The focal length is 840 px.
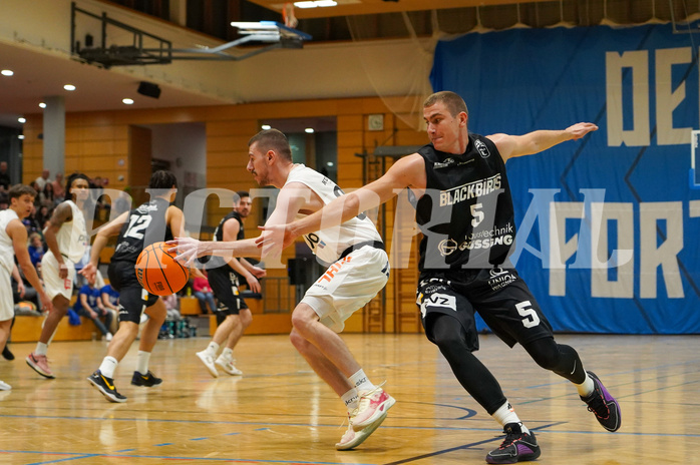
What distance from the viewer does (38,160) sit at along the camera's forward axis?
25.4 metres

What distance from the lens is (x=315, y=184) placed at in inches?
204

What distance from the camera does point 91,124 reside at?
25188 millimetres

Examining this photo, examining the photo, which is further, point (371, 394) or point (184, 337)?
point (184, 337)

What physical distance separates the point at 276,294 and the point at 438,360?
1072cm

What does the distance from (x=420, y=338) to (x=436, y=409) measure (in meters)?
12.9

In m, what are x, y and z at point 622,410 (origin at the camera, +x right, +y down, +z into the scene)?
(2.01, 1.32, 6.25)

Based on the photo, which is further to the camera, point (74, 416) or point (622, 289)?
point (622, 289)

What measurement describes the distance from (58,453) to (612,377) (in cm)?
622

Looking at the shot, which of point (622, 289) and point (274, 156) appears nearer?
point (274, 156)

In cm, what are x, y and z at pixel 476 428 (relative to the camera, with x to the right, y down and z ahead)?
(83, 128, 552)

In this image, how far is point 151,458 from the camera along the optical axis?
14.8ft

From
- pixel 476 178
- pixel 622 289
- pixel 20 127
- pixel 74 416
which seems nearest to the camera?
pixel 476 178

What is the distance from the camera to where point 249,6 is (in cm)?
2403

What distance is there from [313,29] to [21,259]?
612 inches

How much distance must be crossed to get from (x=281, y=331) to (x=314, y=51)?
766 centimetres

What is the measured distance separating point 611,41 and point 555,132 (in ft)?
49.6

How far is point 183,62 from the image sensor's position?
869 inches

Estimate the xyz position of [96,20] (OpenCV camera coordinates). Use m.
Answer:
(-5.86, -4.91, 19.56)

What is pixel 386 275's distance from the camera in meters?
5.43

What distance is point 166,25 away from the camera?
21453mm

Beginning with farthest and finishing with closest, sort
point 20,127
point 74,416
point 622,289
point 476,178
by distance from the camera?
point 20,127
point 622,289
point 74,416
point 476,178

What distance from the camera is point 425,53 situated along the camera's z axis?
20.6 metres
